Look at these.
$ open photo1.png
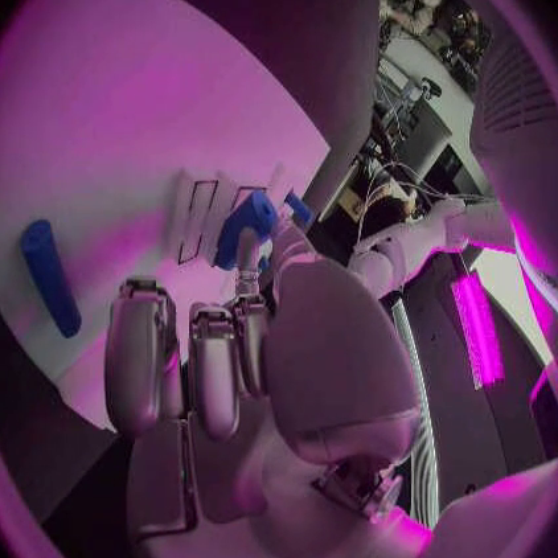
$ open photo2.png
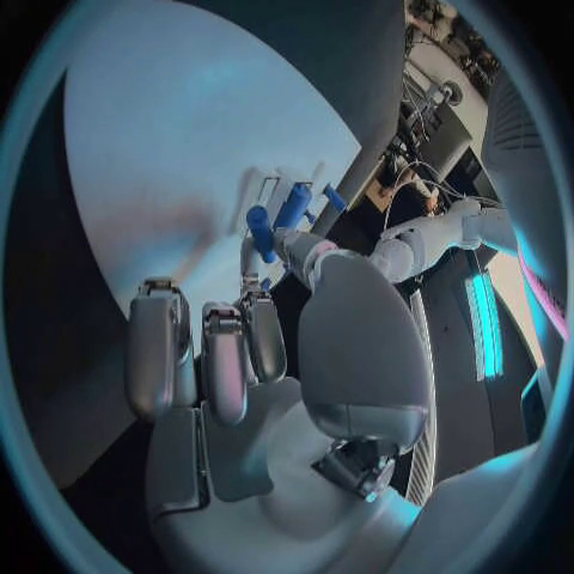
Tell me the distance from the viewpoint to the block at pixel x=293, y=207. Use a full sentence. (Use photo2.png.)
Relative to the camera, the block at pixel x=293, y=207 sits at a depth of 15.0cm.
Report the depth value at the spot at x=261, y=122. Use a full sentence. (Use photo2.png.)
Measured from the camera, the spot at x=261, y=122 is 8.5cm away.
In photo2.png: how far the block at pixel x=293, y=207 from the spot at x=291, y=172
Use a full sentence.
Measured in 3D, the distance from the block at pixel x=293, y=207 to the spot at x=291, y=172 is 3.3cm.
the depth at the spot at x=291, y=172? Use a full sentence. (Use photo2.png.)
The camera's distance to the spot at x=291, y=172 comes out to 15.2cm.
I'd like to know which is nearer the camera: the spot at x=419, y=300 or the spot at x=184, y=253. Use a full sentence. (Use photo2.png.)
From the camera's viewpoint, the closer of the spot at x=419, y=300 and the spot at x=184, y=253 is the spot at x=184, y=253.
